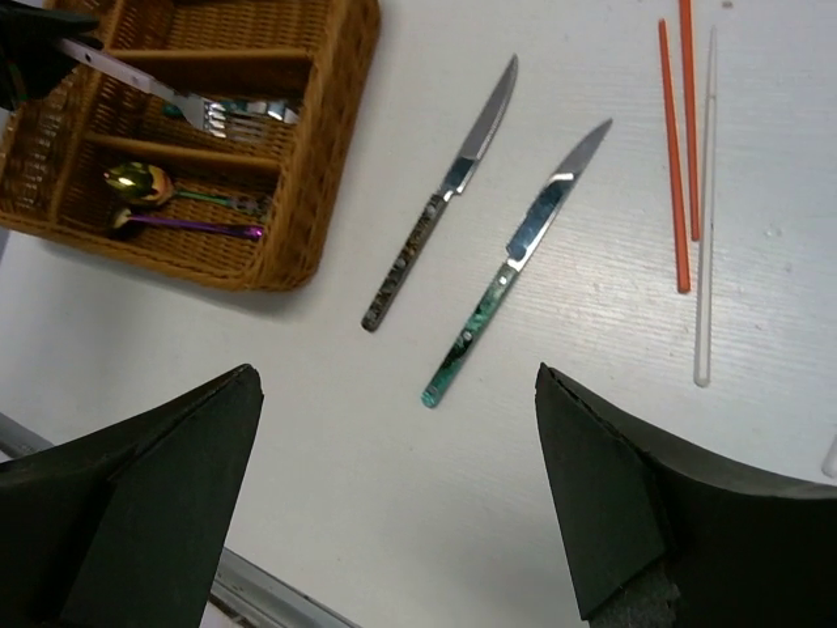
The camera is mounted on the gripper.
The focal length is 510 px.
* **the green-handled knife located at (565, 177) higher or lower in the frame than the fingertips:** higher
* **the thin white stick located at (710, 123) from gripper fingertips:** 30 centimetres
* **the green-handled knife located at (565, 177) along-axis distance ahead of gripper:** 22 centimetres
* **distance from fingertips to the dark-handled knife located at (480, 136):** 29 centimetres
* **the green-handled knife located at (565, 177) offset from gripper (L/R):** right by 11 centimetres
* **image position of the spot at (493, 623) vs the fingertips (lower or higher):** lower
